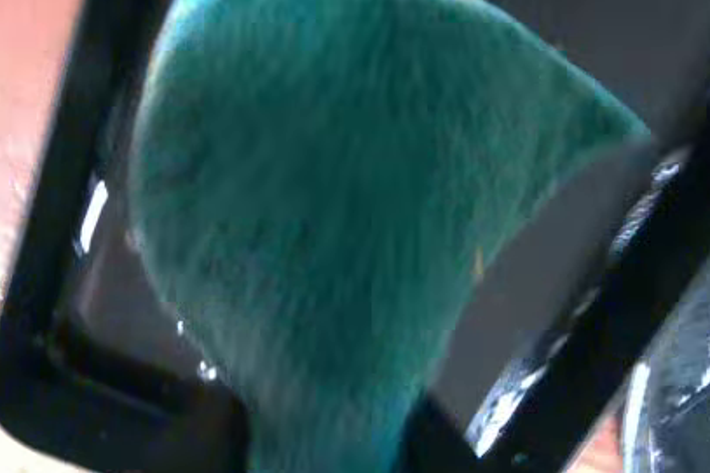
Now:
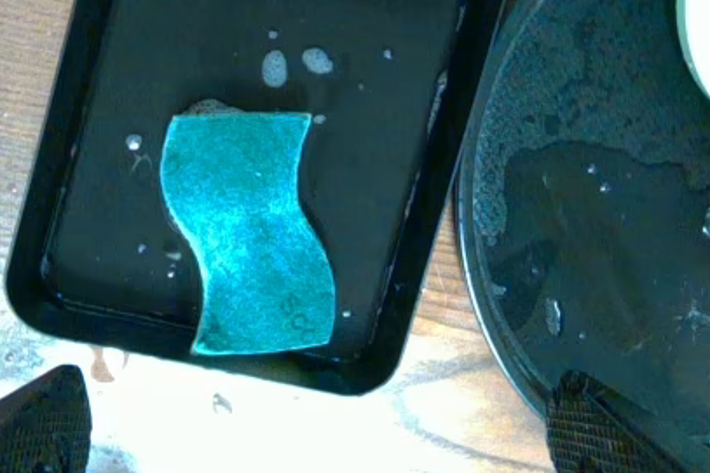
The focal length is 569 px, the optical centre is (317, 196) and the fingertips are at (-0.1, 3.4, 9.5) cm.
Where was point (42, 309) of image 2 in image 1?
[34, 409]
